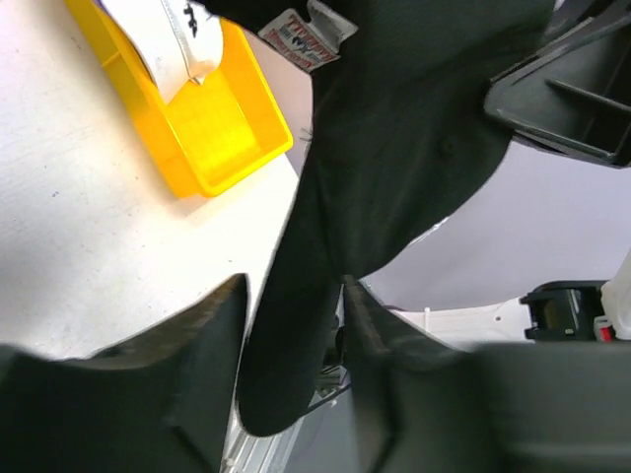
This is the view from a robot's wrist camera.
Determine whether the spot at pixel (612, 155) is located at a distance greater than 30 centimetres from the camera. Nope.
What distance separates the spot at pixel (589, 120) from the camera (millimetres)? Maybe 180 millimetres.
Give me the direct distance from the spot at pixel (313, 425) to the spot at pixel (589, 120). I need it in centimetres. 58.1 centimetres or so.
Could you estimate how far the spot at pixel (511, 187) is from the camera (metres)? I'd estimate 0.675 metres.
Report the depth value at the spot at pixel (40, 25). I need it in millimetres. About 398 millimetres from the camera.
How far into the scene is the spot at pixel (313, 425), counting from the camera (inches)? 24.5 inches or so.
